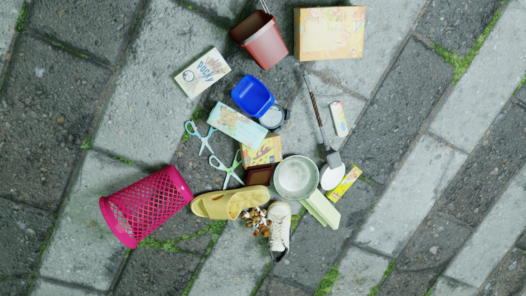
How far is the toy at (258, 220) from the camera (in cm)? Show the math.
Endpoints: (251, 207), (266, 237)
Actual size ≈ 11.3 cm
Apparent size = sqrt((266 - 251)^2 + (237 - 207)^2) = 34 px
Focal length ≈ 380 px
Distance = focal length * actual size / apparent size = 380 * 11.3 / 34 = 126.3 cm
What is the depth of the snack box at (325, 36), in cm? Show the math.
Endpoints: (293, 32), (364, 32)
Actual size ≈ 20.5 cm
Apparent size = 364 - 293 = 71 px
Distance = focal length * actual size / apparent size = 380 * 20.5 / 71 = 109.7 cm
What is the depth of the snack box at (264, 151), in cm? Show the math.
Endpoints: (240, 155), (281, 145)
Actual size ≈ 13.3 cm
Apparent size = sqrt((281 - 240)^2 + (155 - 145)^2) = 42 px
Distance = focal length * actual size / apparent size = 380 * 13.3 / 42 = 120.3 cm
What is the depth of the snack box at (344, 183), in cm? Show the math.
Endpoints: (357, 167), (329, 199)
Actual size ≈ 15.1 cm
Apparent size = sqrt((357 - 329)^2 + (199 - 167)^2) = 43 px
Distance = focal length * actual size / apparent size = 380 * 15.1 / 43 = 133.4 cm
